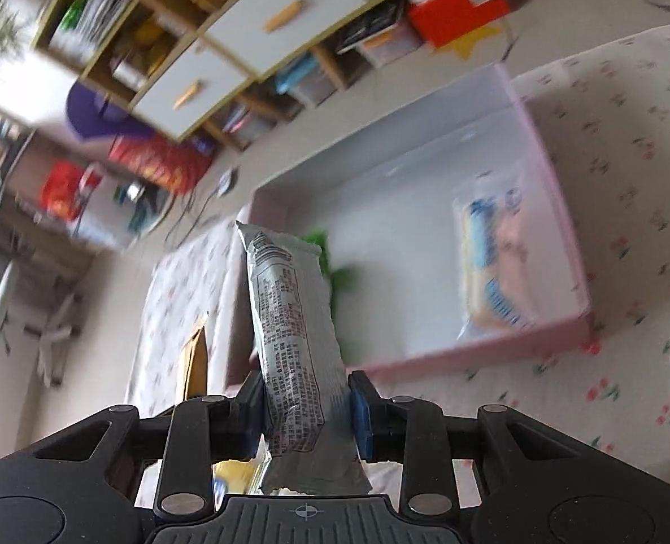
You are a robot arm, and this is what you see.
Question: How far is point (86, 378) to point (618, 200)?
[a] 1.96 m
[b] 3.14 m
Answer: [a]

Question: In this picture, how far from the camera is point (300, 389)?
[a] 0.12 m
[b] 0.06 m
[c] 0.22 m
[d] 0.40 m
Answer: [a]

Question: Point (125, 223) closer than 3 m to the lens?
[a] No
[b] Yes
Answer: [b]

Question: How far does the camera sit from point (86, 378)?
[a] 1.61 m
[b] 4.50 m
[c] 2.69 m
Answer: [a]

